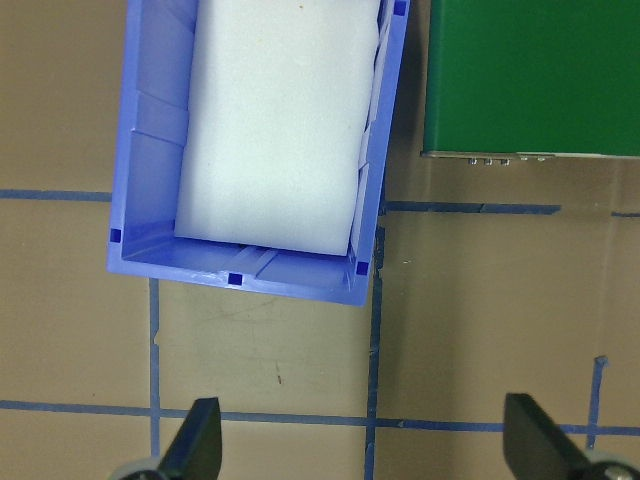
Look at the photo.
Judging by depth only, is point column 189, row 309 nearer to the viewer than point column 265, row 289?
no
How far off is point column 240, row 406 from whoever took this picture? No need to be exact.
approximately 51 centimetres
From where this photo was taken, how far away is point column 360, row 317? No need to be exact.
approximately 50 centimetres
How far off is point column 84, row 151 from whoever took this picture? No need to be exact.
approximately 49 centimetres
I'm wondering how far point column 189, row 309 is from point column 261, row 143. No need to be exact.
approximately 20 centimetres
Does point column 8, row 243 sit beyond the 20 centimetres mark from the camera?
yes
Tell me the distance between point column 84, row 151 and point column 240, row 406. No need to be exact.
approximately 32 centimetres
